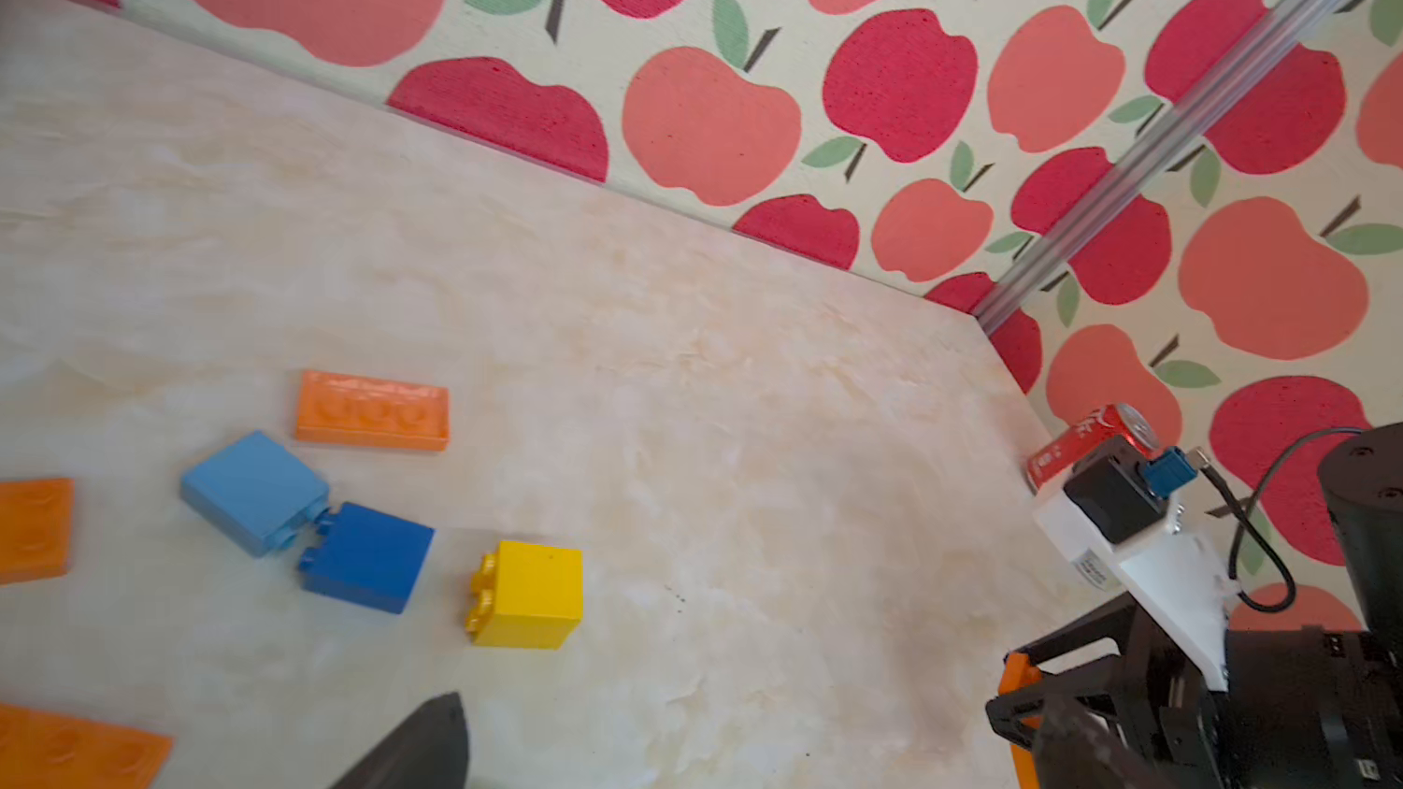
[request] I want to know how far the blue brick at column 249, row 489 is from the camera.
[reply] 0.251 meters
[request] the yellow brick at column 529, row 579, width
[reply] 0.047 meters
[request] Checking: how far is the yellow brick at column 529, row 579 from the blue brick at column 249, row 489?
[reply] 0.114 meters
[request] How wide do my fingers need to spread to hold the blue brick at column 249, row 489?
[reply] 0.043 meters
